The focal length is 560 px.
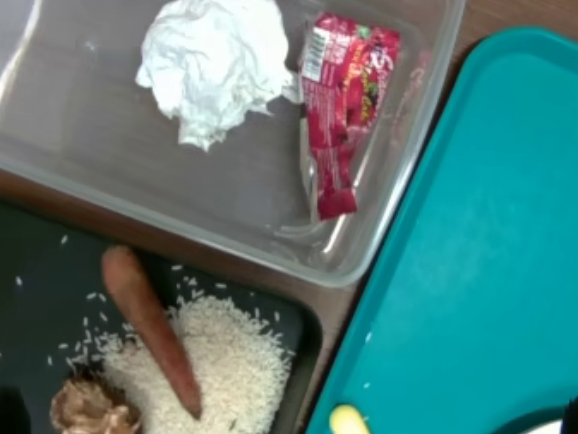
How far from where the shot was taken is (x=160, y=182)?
0.387 m

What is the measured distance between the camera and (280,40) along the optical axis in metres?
0.352

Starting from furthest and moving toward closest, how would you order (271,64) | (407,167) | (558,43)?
(558,43), (271,64), (407,167)

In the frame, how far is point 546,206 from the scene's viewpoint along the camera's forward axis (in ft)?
1.290

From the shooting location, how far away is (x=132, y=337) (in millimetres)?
382

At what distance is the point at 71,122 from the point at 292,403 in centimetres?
24.7

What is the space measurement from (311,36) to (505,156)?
0.528 feet

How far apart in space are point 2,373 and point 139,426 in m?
0.103

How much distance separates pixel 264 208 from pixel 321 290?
7.0 cm

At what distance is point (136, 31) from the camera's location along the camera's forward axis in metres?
0.388

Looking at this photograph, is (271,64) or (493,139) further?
(493,139)

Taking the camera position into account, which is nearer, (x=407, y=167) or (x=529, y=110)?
(x=407, y=167)

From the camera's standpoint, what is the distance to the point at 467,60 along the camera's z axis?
0.385 metres

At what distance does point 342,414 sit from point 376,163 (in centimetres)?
17.3

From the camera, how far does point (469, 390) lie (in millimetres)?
389

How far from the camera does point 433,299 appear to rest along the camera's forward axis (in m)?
0.390

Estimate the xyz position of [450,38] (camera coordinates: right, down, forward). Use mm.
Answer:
(84, -93, 290)

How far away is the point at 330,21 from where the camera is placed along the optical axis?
0.361 meters

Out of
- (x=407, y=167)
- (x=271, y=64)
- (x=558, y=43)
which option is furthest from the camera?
(x=558, y=43)

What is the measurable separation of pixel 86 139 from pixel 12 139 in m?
0.051

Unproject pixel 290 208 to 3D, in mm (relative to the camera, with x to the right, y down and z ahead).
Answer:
(1, -6, 387)

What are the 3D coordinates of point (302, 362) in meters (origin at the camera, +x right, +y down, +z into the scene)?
(0.010, 0.101, 0.386)

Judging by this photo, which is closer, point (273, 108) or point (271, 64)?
point (271, 64)
